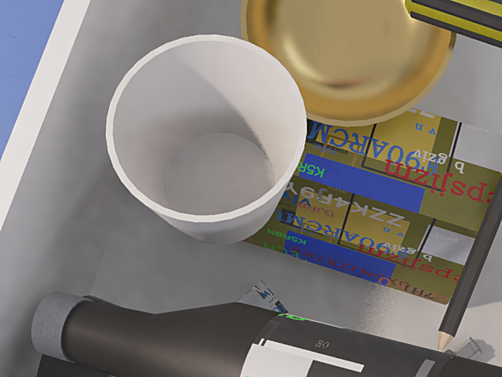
[request] What depth does the camera see the cup near x=208, y=135 at? Tell me briefly.
[reply] Depth: 57.8 centimeters.
[request] What depth does the camera see the surface at x=462, y=347 at? Tell me briefly.
[reply] Depth: 65.0 centimeters.
[request] What depth does the camera see the surface at x=160, y=153 at? Tell me briefly.
[reply] Depth: 55.9 centimeters.
[request] What depth does the camera see the surface at x=423, y=249 at? Tell me briefly.
[reply] Depth: 60.1 centimeters.
[request] What depth does the camera see the surface at x=28, y=101 at? Tell me briefly.
[reply] Depth: 47.4 centimeters.
[request] What depth does the camera see the surface at x=113, y=77 at? Tell me briefly.
[reply] Depth: 56.7 centimeters.
[request] What's the camera depth reading for the surface at x=328, y=46? Tell me briefly.
[reply] The surface at x=328, y=46 sits about 60.4 centimeters away.
